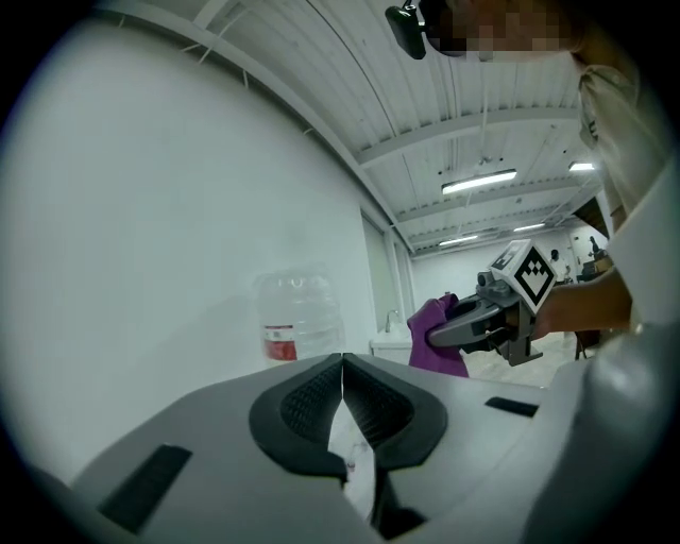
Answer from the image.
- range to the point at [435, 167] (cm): 201.5
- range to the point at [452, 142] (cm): 151.5
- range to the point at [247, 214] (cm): 66.1
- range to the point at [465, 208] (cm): 293.0
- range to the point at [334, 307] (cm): 51.7
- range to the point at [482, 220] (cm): 376.4
